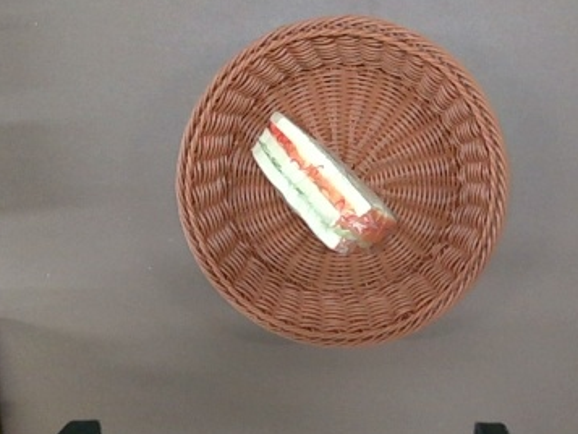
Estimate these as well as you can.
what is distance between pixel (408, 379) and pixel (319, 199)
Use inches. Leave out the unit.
9.5
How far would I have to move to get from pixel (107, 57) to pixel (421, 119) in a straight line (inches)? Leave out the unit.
11.9
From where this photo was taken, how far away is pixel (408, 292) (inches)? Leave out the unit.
23.0
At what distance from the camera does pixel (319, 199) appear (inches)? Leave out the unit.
19.8
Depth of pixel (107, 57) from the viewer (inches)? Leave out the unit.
24.1
